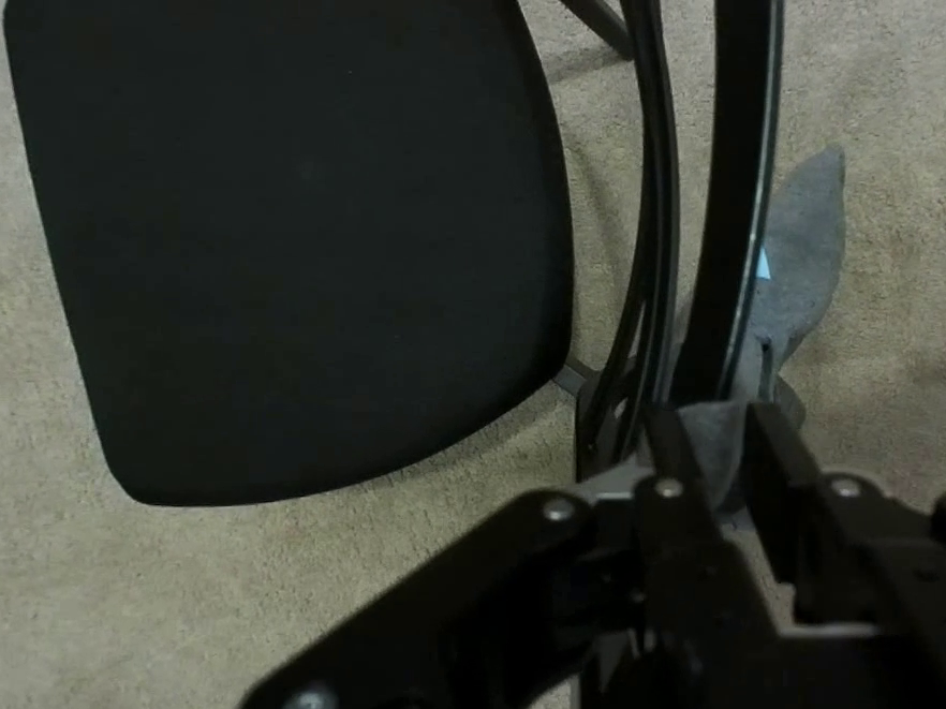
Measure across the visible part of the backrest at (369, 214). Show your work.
Physical size: about 42.7 cm
Opposite edges: (53, 263), (566, 184)
Size in the image = sqrt((566 - 53)^2 + (263 - 184)^2) = 519 px
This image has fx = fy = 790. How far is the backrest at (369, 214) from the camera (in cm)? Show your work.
Depth = focal length * physical size / size in the image = 790 * 42.7 / 519 = 65.0 cm
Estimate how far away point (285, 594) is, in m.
1.226
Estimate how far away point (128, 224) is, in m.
0.628
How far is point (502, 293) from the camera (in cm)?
59.4
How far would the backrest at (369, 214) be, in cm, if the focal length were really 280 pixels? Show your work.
Depth = focal length * physical size / size in the image = 280 * 42.7 / 519 = 23.0 cm
